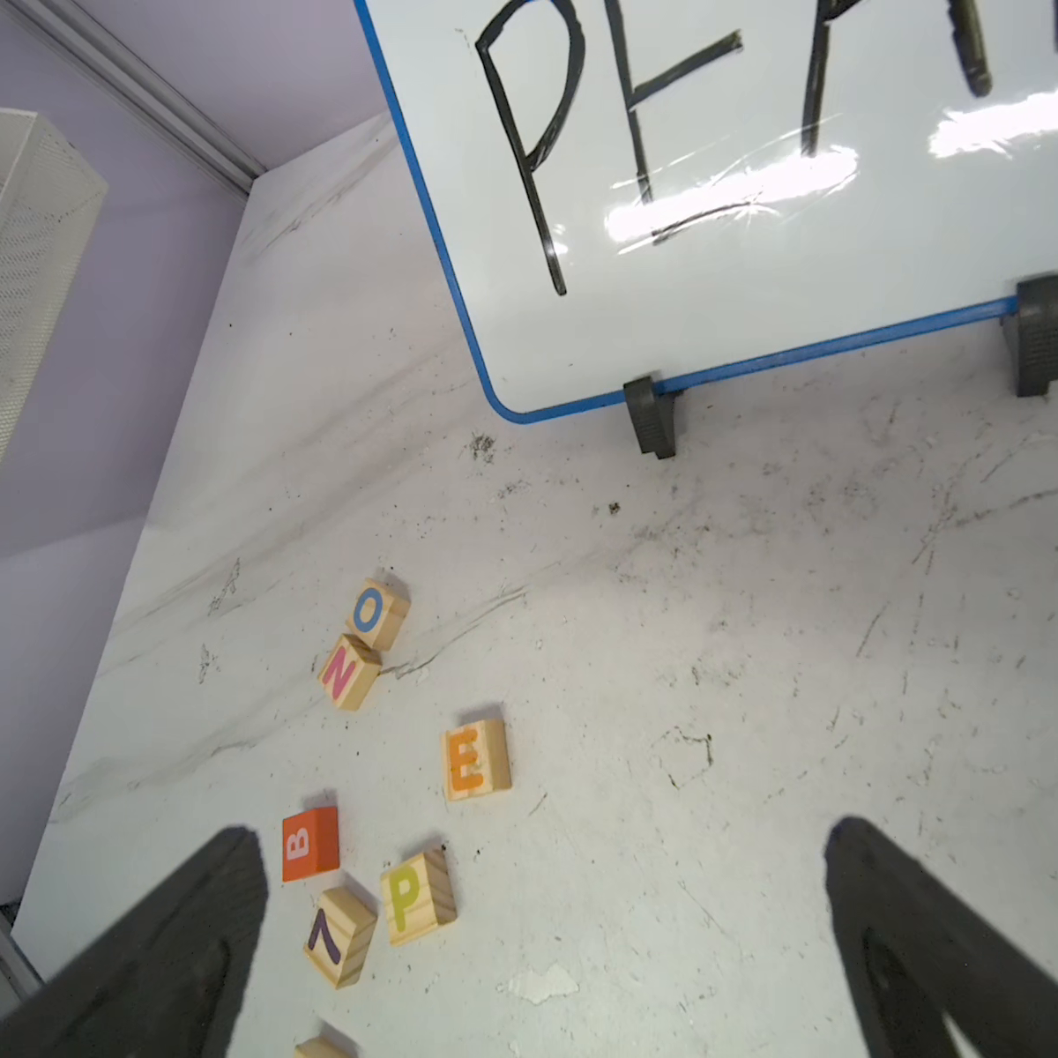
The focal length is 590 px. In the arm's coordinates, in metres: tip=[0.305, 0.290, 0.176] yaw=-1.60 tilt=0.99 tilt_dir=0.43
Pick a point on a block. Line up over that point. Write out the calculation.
Block: pixel (473, 747)
Spot straight below the gripper: (785, 816)
Gap right in the picture ~ -0.135 m
Gap up in the picture ~ 0.024 m
Picture right, in the arm's axes = (cos(yaw), sin(yaw)) = (cos(-1.60), sin(-1.60)) = (-0.029, -1.000)
Picture up, in the arm's axes = (-sin(yaw), cos(yaw)) = (1.000, -0.029)
Move = gap right * picture right + gap up * picture up = -0.135 * (-0.029, -1.000) + 0.024 * (1.000, -0.029) = (0.028, 0.134) m
Goal = tip + move = (0.305, 0.290) + (0.028, 0.134) = (0.333, 0.424) m
Length of the move = sqrt(0.028**2 + 0.134**2) = 0.137 m
Lined up before the move (within 0.02 m)? 0.137 >= 0.02, so no
